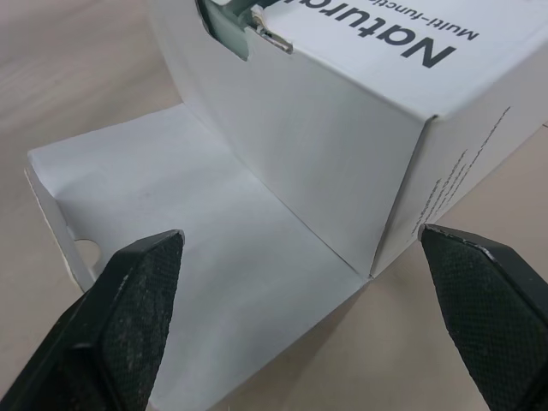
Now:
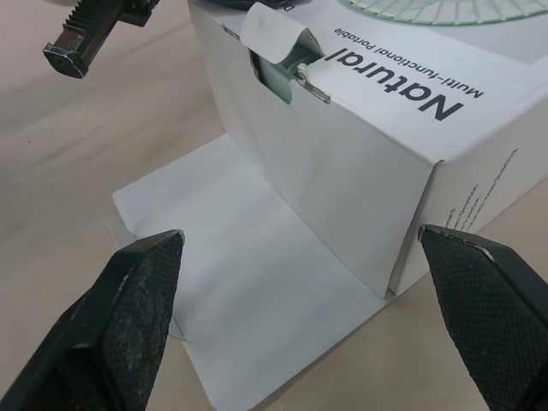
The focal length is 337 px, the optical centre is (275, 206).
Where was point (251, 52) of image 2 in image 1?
[202, 3]
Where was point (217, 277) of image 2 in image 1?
hidden
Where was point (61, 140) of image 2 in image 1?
out of view
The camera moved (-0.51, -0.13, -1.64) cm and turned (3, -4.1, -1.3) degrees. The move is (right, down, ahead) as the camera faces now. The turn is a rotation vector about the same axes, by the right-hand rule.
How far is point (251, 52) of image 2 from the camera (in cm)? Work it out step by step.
Match in image 1: (202, 3)
Lens distortion: small
Corrected for the turn = (202, 3) rotated by (-3, 4.1, 1.3) degrees = (233, 27)
Parallax in y = 27 - 52 = -25 px
Pixels from centre = 27 - 206 = -179 px
Depth = (focal length * move down - pixels from centre * move ahead) / parallax = (337 * (-0.13) - (-179) * (-1.64)) / (-25) = (-43.81 - 293.56) / (-25) = -337.37 / (-25) = 13.5 cm
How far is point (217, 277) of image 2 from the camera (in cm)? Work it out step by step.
Match in image 1: hidden, so can't triangulate
Estimated depth: about 15.2 cm
